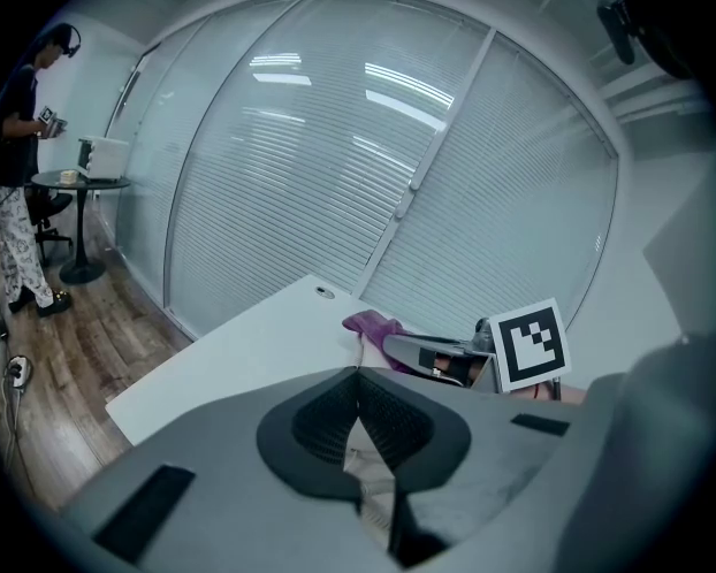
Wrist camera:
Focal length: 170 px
distance from camera to the point at <461, 394> (millimetres)?

71 millimeters

If I'm looking through this camera, how far away is the point at <296, 258> (millimetres)?

640 millimeters

Please report the distance between the lens and the point at <340, 257>. Use millimetres.

622 millimeters

In terms of distance to the camera, which is greater: the point at <421, 251> or the cloth at <375, 326>?

The point at <421, 251>

